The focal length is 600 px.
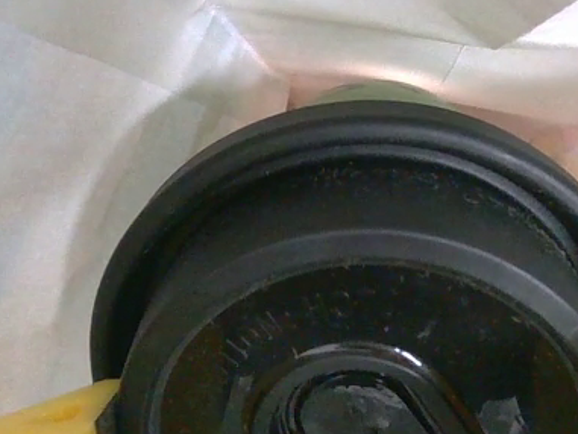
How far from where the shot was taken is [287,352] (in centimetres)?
8.2

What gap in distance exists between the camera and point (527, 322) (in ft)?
0.25

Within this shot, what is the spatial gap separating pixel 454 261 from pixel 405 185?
0.01m

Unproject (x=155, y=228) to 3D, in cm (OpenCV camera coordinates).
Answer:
(-1.9, 0.2, 9.1)

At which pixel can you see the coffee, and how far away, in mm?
(376, 343), 80 mm

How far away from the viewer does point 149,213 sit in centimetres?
9.1

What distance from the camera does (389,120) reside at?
0.08 metres

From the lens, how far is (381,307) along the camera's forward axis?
7.8 centimetres

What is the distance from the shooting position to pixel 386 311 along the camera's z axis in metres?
0.08

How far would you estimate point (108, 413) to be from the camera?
8.5cm

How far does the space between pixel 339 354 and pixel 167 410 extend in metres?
0.03

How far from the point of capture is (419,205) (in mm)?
77

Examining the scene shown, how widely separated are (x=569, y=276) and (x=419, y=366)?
24mm

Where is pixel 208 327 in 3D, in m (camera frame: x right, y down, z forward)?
(-0.010, 0.014, 0.082)

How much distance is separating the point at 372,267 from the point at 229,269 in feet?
0.06
